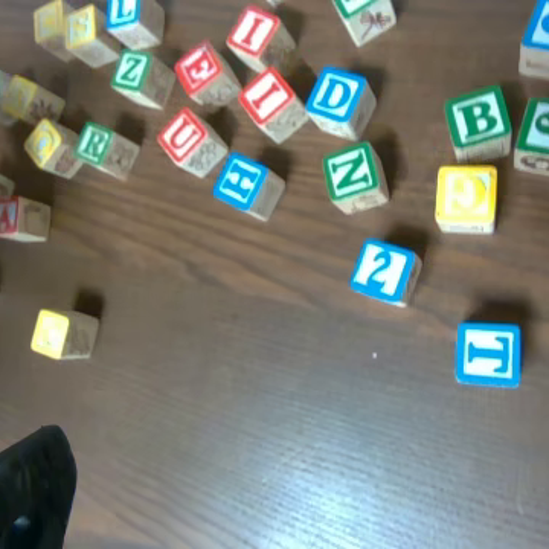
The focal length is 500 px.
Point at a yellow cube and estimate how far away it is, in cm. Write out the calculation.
Pixel: (465, 182)
Edges: (436, 199), (496, 199)
Span in the image = 496 - 436 = 60 px
Actual span ≈ 3.0 cm
Depth = focal length * actual span / span in the image = 500 * 3.0 / 60 = 25.0 cm
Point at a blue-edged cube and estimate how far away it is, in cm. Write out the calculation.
Pixel: (247, 188)
Edges: (221, 172), (277, 200)
Span in the image = sqrt((277 - 221)^2 + (200 - 172)^2) = 63 px
Actual span ≈ 4.0 cm
Depth = focal length * actual span / span in the image = 500 * 4.0 / 63 = 31.7 cm
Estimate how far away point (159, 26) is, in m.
0.383
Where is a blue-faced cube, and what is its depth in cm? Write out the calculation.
Pixel: (488, 342)
Edges: (456, 355), (520, 355)
Span in the image = 520 - 456 = 64 px
Actual span ≈ 3.0 cm
Depth = focal length * actual span / span in the image = 500 * 3.0 / 64 = 23.4 cm
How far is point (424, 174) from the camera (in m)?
0.302
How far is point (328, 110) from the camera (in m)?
0.296
